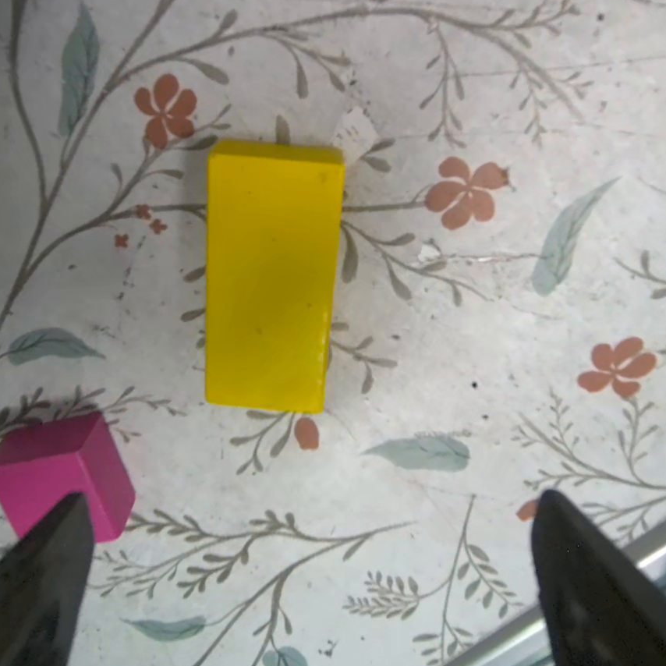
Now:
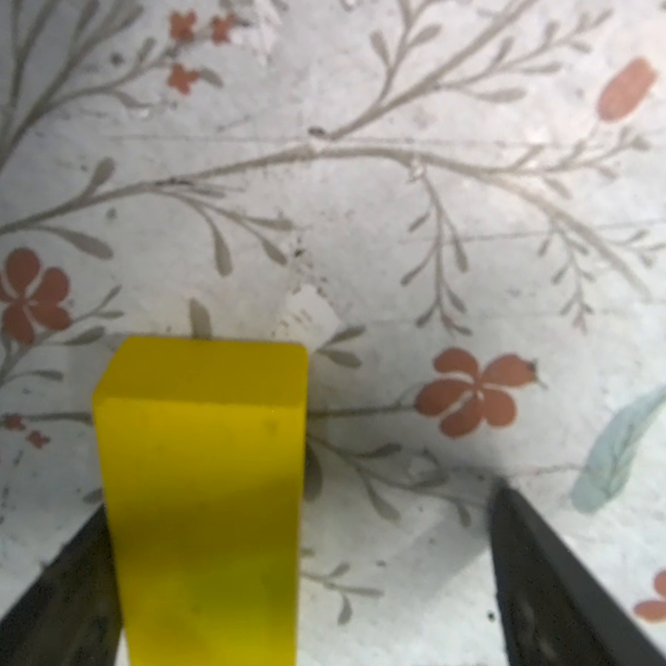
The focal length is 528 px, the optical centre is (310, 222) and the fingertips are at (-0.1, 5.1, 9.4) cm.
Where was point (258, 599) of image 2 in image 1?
[303, 321]
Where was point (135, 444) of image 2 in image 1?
[232, 189]
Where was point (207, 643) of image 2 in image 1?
[264, 360]
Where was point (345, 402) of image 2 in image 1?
[377, 199]
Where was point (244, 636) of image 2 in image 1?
[291, 353]
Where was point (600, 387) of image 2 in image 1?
[551, 190]
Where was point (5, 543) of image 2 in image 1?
[121, 316]
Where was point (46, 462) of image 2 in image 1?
[161, 245]
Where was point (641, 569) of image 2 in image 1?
[582, 344]
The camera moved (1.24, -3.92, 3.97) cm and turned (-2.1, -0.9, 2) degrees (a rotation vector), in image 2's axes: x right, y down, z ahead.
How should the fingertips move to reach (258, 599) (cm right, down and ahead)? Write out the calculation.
Same point in image 1: (303, 321)
Lens distortion: small
Corrected for the turn = (303, 321) rotated by (2.1, 0.9, -2) degrees = (314, 301)
Shift in y = 301 - 599 = -298 px
Pixels from centre = 301 - 222 = 79 px
Depth = (focal length * move down - pixels from centre * move ahead) / shift = (528 * (-3.92) - 79 * 3.97) / (-298) = (-2069.76 - 313.63) / (-298) = -2383.39 / (-298) = 8.0 cm
Right of the camera ~ -0.8 cm
Down from the camera ~ 5.4 cm
From the fingertips = (right, down, depth) - fingertips = (-0.8, 5.4, 8.0) - (-0.1, 5.1, 9.4) = (-0.7, 0.3, -1.4) cm
Between the fingers? yes
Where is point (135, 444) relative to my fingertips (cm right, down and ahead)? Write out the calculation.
Same point in image 1: (232, 189)
Lens distortion: small
Corrected for the turn = (232, 189) rotated by (2.1, 0.9, -2) degrees = (239, 172)
Shift in y = 172 - 444 = -272 px
Pixels from centre = 172 - 222 = -50 px
Depth = (focal length * move down - pixels from centre * move ahead) / shift = (528 * (-3.92) - (-50) * 3.97) / (-272) = (-2069.76 - (-198.5)) / (-272) = -1871.26 / (-272) = 6.9 cm
Right of the camera ~ -2.3 cm
Down from the camera ~ 2.7 cm
From the fingertips = (right, down, depth) - fingertips = (-2.3, 2.7, 6.9) - (-0.1, 5.1, 9.4) = (-2.2, -2.4, -2.5) cm
Between the fingers? no
